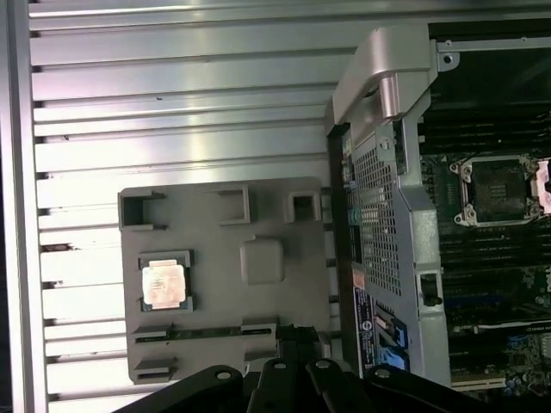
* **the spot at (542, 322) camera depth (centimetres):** 29
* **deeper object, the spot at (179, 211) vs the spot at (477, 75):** spot at (179, 211)
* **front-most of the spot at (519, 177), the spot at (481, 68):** spot at (481, 68)
